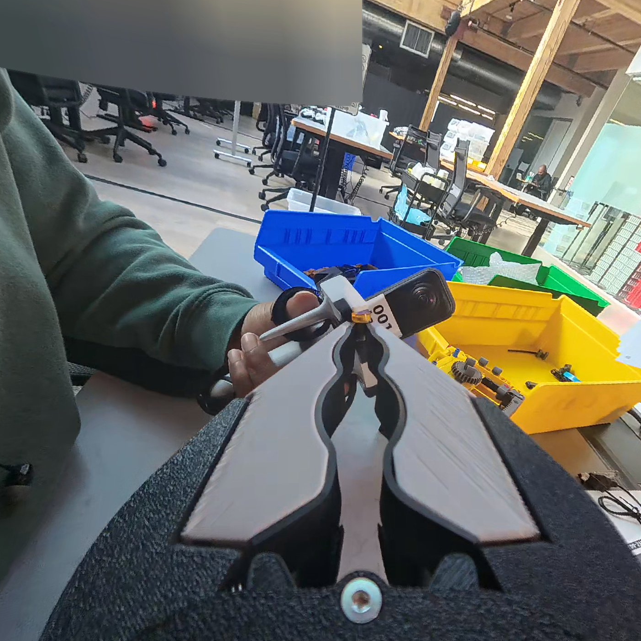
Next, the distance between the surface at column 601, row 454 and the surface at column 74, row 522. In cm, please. 55.1 centimeters
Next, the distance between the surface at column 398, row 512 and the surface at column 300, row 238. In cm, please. 61.8 centimeters
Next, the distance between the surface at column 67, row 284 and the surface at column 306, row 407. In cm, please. 34.9 centimeters
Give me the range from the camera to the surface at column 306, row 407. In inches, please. 3.6 inches
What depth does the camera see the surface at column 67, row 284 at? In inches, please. 14.2 inches
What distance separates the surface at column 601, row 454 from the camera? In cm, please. 41.7 centimeters
